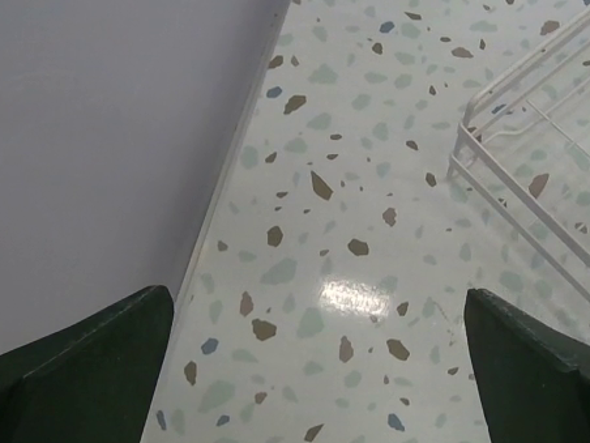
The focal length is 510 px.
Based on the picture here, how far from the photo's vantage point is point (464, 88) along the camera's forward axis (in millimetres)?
468

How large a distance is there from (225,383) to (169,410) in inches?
2.02

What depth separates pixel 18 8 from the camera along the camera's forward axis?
28.3cm

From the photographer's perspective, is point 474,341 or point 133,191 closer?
point 474,341

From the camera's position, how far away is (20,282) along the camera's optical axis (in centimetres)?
32.7

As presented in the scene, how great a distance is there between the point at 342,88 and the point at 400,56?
0.07 metres

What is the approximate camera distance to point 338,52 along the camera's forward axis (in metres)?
0.51

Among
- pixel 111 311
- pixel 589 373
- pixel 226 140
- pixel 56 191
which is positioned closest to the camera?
pixel 589 373

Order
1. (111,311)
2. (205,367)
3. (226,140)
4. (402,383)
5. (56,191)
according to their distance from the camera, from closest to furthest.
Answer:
(111,311)
(56,191)
(402,383)
(205,367)
(226,140)

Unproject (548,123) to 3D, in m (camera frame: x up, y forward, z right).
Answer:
(0.089, 0.442, 0.232)

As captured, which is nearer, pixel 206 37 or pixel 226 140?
pixel 206 37

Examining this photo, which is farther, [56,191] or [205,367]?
[205,367]

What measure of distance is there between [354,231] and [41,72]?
263mm

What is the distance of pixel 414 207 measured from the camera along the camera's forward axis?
1.457 ft

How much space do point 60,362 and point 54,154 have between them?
0.878ft

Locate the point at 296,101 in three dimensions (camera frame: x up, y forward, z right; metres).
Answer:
(0.118, 0.499, 0.003)

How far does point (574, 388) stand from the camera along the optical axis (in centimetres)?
7.7

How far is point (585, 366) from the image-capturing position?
84 millimetres

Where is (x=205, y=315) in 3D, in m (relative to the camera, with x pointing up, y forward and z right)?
(-0.081, 0.453, -0.077)

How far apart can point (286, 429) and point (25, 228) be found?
24.2cm

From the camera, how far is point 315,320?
0.43 meters

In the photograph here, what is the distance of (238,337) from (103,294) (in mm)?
113

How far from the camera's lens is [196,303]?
458 mm
